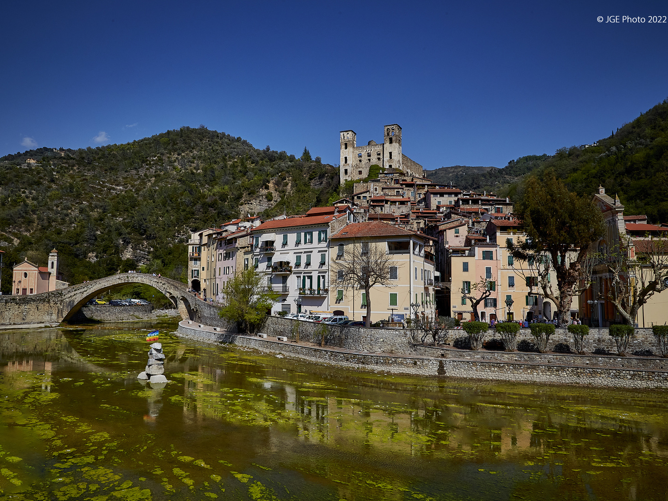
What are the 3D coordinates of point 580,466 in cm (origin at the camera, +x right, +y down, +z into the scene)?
(760, 667, 1425)

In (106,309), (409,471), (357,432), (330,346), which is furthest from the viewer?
(106,309)

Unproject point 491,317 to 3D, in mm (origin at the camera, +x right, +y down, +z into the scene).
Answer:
(13712, 5825, 40229)

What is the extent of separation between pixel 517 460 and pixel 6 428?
688 inches

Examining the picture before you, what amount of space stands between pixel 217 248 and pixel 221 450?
150ft

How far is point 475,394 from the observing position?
2315cm

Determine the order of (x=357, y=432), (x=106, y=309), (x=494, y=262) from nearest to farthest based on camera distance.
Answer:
(x=357, y=432), (x=494, y=262), (x=106, y=309)

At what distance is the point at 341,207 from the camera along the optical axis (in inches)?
1928

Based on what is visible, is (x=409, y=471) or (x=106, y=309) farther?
(x=106, y=309)

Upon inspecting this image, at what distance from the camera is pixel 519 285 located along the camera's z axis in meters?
41.0

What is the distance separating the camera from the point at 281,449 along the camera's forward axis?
14923mm

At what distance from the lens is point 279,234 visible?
4472 cm

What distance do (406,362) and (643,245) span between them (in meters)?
18.1

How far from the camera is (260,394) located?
22.5 meters

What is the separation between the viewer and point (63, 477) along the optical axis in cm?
1195

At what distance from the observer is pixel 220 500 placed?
36.4ft

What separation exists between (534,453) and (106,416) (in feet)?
51.9

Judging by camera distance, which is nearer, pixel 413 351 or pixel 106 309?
pixel 413 351

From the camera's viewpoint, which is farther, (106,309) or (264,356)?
(106,309)

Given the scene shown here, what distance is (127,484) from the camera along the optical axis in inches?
461

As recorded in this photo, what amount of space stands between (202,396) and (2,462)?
963 cm

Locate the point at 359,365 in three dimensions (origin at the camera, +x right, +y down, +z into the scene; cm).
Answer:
(157, 702, 2799)

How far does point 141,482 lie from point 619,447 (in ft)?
50.9
